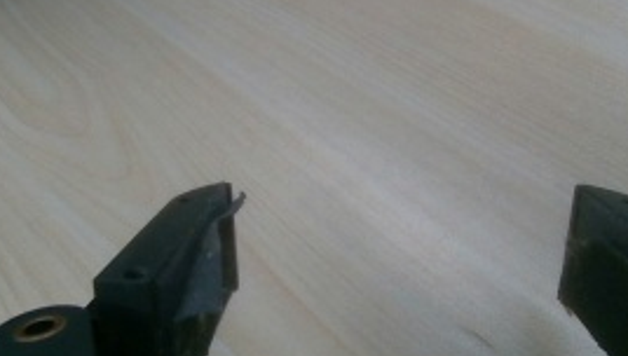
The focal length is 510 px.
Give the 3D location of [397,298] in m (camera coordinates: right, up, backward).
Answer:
(0.022, -0.032, -0.133)

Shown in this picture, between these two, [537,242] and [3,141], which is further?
[3,141]

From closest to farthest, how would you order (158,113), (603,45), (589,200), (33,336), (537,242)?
(33,336) → (589,200) → (537,242) → (603,45) → (158,113)

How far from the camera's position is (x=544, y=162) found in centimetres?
14.2

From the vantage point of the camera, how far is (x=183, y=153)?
17.6 cm

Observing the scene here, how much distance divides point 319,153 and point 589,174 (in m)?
0.08

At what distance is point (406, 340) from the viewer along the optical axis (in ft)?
0.41

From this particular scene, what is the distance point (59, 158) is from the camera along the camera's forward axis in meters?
0.19

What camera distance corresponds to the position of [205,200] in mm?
88

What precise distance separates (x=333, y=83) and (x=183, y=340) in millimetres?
120

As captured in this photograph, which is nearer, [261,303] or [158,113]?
[261,303]

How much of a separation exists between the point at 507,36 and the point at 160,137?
0.12 metres

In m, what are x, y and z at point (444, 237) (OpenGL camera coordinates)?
(0.036, -0.016, -0.138)

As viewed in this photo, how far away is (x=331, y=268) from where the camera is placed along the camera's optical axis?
0.14 m

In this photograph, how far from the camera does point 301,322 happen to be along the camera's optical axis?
13.6 cm

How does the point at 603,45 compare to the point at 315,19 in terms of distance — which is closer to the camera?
the point at 603,45

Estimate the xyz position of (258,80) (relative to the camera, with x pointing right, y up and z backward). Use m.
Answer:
(-0.019, 0.035, -0.185)

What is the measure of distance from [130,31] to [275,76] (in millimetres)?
74

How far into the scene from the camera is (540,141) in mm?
146

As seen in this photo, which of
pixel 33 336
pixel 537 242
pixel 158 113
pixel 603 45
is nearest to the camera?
pixel 33 336

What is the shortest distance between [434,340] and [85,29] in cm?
19.3

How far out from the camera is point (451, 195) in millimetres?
144
